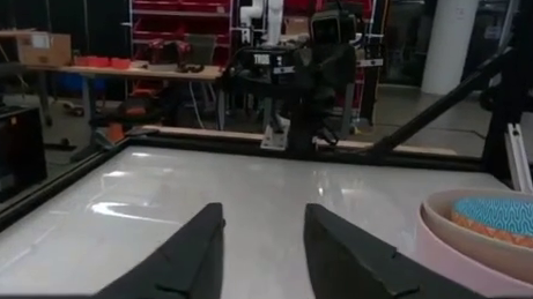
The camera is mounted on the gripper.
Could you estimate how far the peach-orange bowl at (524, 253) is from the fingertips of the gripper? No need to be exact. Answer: 24 centimeters
